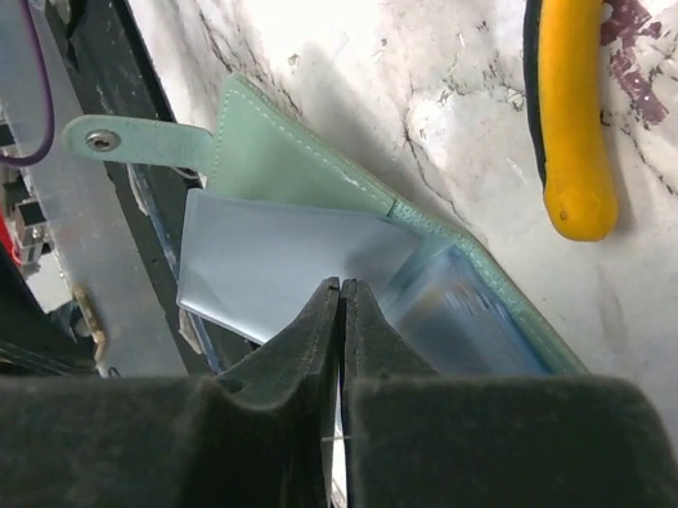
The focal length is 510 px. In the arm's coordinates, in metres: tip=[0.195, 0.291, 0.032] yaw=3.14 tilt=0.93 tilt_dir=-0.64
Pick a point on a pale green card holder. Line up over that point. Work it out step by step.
Pale green card holder: at (261, 156)
Where the gripper would land: (393, 270)
Offset right in the image: about -0.035 m
Offset up in the image: about 0.035 m
Image right, in the arm's axes = (cos(yaw), sin(yaw)) = (cos(3.14), sin(3.14)) = (-1.000, 0.002)
Image up, in the arm's axes = (-sin(yaw), cos(yaw)) = (-0.002, -1.000)
Move = offset right * image right + offset up * image up = -0.035 * (-1.000, 0.002) + 0.035 * (-0.002, -1.000) = (0.035, -0.035) m
New position = tip + move = (0.195, 0.291) + (0.035, -0.035) = (0.230, 0.256) m
Distance to move = sqrt(0.035^2 + (-0.035)^2) = 0.049 m
Lined up to begin with (within 0.02 m)? 0.049 >= 0.02, so no
